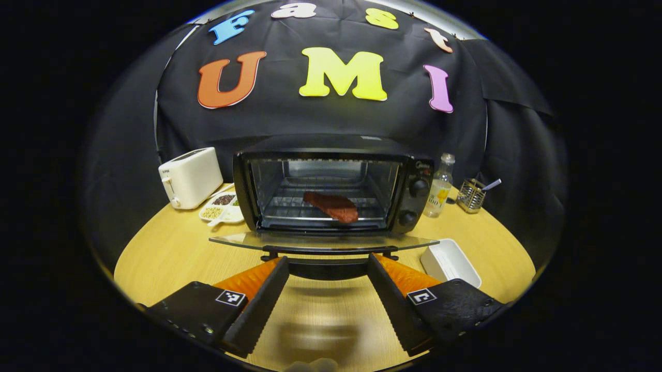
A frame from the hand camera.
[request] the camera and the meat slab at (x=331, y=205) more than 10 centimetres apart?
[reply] yes
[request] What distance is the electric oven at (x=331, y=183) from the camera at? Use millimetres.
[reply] approx. 422 millimetres
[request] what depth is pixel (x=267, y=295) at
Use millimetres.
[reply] approx. 82 millimetres
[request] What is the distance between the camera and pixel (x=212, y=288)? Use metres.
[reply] approx. 0.063 metres
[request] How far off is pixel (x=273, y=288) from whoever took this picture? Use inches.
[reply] approx. 3.8 inches
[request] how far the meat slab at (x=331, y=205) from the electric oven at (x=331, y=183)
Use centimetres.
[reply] approx. 14.0 centimetres
